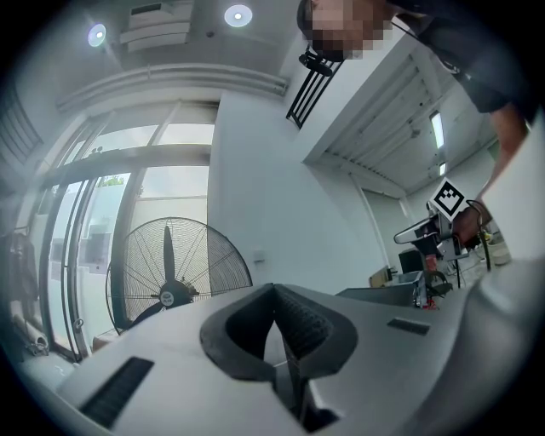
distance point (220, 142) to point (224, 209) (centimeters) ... 89
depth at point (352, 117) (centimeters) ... 109
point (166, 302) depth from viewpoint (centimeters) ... 40
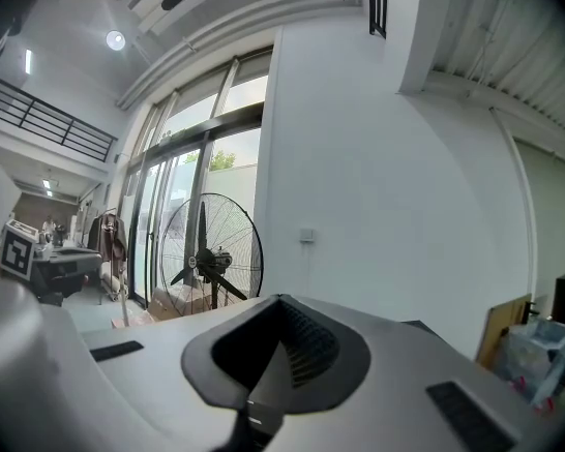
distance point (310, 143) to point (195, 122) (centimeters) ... 225
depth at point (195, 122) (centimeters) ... 210
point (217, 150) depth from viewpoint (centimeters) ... 183
